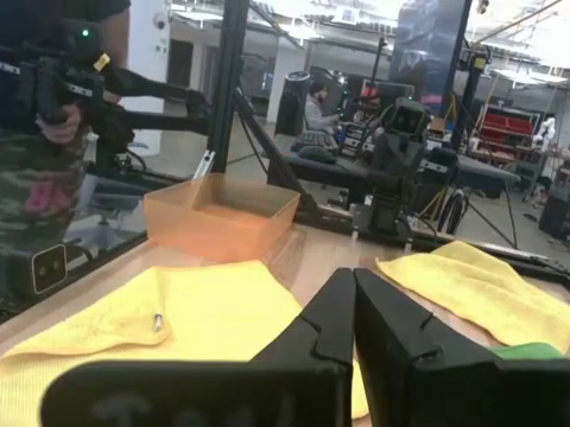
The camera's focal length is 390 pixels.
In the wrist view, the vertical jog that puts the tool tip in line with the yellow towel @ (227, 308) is 19.7 cm down.
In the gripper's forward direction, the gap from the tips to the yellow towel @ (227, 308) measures 27.8 cm.
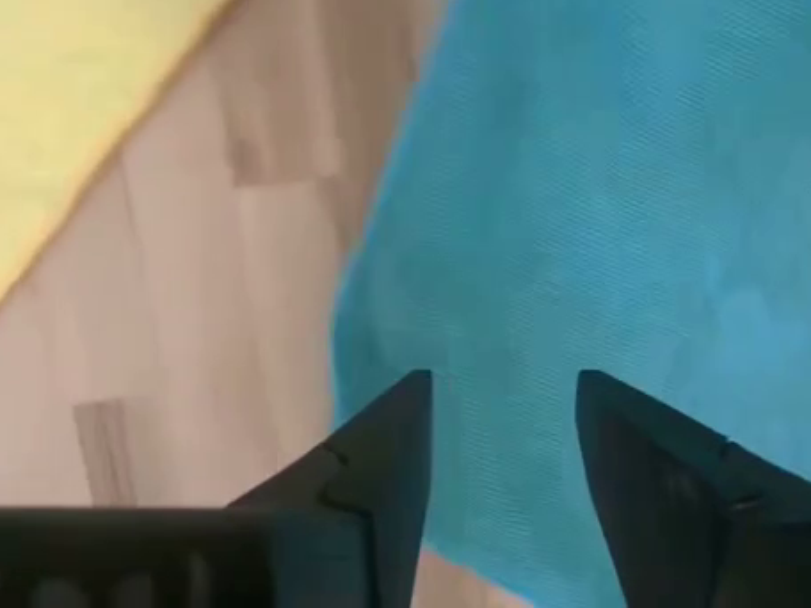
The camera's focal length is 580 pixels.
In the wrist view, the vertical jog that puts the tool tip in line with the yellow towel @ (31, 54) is 6.5 cm up.
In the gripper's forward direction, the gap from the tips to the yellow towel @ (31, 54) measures 15.1 cm.
